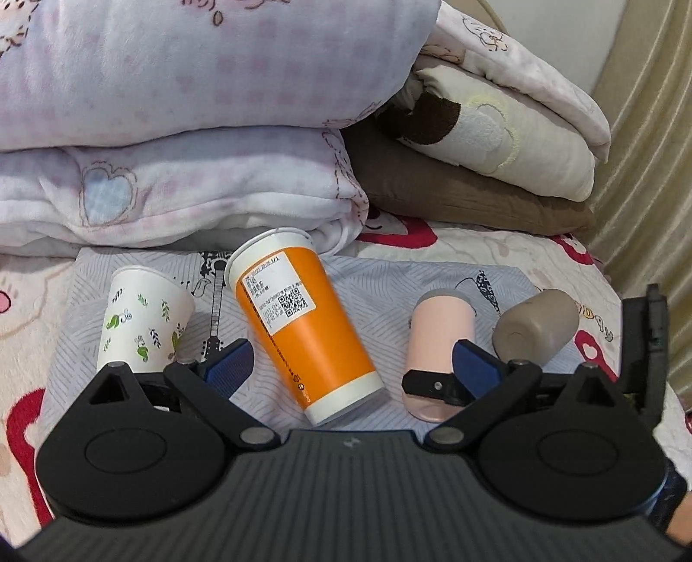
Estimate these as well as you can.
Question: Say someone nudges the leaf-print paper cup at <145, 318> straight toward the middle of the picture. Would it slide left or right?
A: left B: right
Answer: B

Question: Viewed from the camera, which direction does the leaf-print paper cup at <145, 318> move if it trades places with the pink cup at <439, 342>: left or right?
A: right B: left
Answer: A

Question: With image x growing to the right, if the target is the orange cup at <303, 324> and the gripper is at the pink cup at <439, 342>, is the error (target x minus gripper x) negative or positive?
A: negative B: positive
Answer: A

